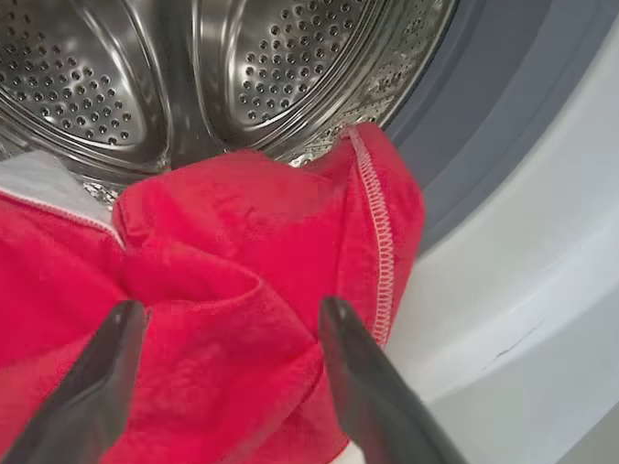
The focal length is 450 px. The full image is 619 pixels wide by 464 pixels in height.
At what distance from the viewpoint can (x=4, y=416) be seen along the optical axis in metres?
0.126

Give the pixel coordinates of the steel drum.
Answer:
(102,30)

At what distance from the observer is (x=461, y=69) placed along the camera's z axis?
0.598ft

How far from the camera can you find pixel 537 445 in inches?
11.82

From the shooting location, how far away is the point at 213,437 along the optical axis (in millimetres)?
161

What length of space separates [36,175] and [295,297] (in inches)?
5.00

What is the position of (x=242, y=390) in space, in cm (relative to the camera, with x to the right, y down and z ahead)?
(-2.5, 6.0, 16.5)

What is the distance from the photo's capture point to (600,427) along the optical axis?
302mm

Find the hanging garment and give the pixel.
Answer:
(157, 304)

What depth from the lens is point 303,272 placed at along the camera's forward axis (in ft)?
0.587

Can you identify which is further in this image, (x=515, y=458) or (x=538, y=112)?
(x=515, y=458)

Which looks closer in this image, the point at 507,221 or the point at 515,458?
the point at 507,221

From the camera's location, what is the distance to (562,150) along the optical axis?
18.6cm

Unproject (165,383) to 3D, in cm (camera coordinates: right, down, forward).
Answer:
(-5.0, 5.4, 15.1)

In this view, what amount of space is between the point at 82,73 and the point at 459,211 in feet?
1.302

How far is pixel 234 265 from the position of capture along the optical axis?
6.40 inches

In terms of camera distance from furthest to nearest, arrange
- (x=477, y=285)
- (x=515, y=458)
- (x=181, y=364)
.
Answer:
1. (x=515, y=458)
2. (x=477, y=285)
3. (x=181, y=364)

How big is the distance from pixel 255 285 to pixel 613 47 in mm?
144

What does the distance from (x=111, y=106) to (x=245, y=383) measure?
1.261ft
